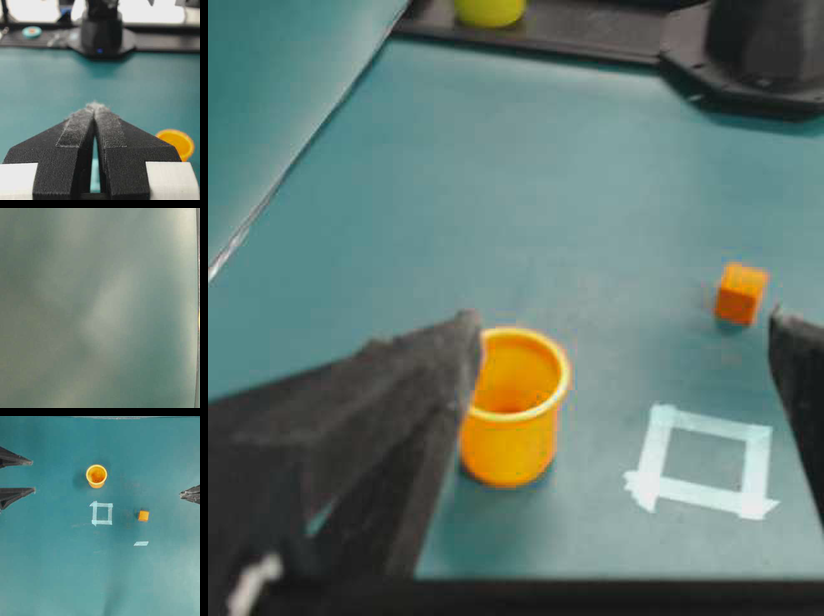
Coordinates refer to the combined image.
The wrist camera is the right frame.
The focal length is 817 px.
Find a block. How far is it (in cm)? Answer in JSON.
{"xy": [741, 293], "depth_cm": 49.7}
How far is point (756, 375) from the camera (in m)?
0.478
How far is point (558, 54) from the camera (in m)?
0.767
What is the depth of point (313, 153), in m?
0.630
